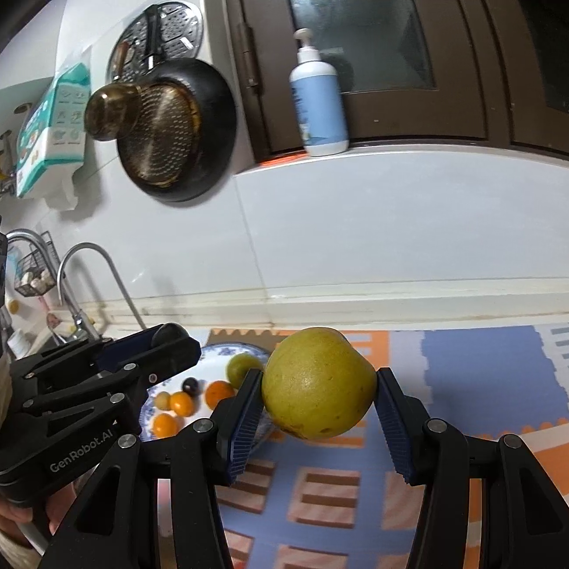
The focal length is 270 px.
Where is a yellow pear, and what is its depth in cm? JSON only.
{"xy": [317, 383], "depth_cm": 9.9}
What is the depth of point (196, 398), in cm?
32.7
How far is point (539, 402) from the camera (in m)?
0.226
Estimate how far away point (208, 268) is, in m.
0.431
